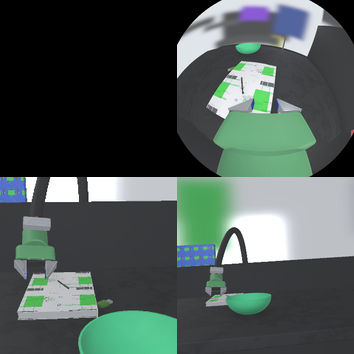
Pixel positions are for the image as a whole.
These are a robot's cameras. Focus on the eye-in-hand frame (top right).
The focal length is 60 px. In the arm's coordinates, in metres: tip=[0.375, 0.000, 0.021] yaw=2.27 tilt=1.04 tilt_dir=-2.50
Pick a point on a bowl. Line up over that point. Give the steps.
Bowl: at (248, 49)
Where the gripper would land, going straight down: (264, 102)
Offset right in the picture ≈ -0.091 m
Offset up in the picture ≈ 0.267 m
Picture right, in the arm's axes = (cos(yaw), sin(yaw)) = (cos(2.27), sin(2.27)) = (-0.644, 0.765)
Picture up, in the arm's axes = (-sin(yaw), cos(yaw)) = (-0.765, -0.644)
Move = offset right × picture right + offset up × picture up = -0.091 × (-0.644, 0.765) + 0.267 × (-0.765, -0.644) = (-0.146, -0.242) m
Goal = tip + move = (0.375, 0.000) + (-0.146, -0.242) = (0.229, -0.242) m
Length of the move = √((-0.146)² + (-0.242)²) = 0.283 m
Lined up already (within 0.02 m)? 0.283 ≥ 0.02, so no
